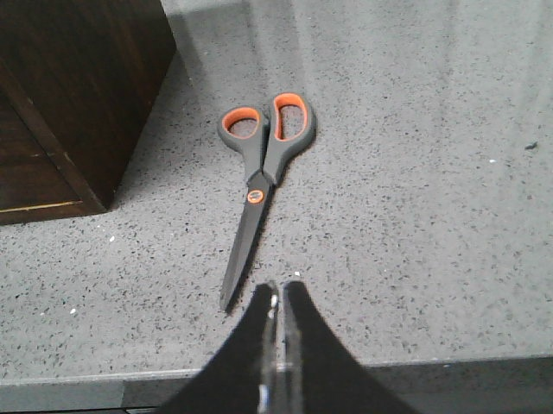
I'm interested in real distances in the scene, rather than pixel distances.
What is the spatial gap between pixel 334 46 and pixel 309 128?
0.149 meters

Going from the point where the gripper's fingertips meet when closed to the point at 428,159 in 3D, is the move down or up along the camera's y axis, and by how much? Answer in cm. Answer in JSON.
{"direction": "up", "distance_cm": 5.8}

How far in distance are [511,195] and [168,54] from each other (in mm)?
363

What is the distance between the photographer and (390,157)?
0.294 metres

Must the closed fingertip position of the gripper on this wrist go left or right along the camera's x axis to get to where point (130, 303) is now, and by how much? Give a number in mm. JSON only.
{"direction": "left", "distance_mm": 88}

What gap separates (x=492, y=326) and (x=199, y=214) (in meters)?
0.185

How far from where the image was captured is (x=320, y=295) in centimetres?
22.8

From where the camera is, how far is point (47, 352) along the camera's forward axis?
0.236m

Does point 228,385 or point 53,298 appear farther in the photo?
point 53,298

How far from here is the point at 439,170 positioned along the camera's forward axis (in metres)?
0.276

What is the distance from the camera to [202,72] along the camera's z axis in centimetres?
43.3

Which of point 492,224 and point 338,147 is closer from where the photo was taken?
point 492,224

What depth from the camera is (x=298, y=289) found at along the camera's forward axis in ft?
0.352

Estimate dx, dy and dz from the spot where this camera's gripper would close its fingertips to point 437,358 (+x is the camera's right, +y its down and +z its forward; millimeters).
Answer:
(71, 41, 77)

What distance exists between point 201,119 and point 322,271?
0.645 ft

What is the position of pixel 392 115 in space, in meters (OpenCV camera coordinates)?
(0.087, -0.064, 0.326)

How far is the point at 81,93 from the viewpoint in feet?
0.938

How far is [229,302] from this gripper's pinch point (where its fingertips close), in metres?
0.124

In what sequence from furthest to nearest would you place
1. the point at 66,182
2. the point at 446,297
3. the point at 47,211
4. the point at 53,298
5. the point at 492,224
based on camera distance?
the point at 47,211, the point at 66,182, the point at 53,298, the point at 492,224, the point at 446,297

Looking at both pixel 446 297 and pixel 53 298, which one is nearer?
pixel 446 297

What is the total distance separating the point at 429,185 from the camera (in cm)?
26.8

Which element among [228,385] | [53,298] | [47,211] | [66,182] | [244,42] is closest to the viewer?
[228,385]

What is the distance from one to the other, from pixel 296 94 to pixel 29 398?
10.78 inches

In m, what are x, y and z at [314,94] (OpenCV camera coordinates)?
(0.030, -0.090, 0.368)

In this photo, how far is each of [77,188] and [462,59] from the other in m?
0.321

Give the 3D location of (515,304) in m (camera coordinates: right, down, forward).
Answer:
(0.113, 0.051, 0.205)

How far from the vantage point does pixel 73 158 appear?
0.271 meters
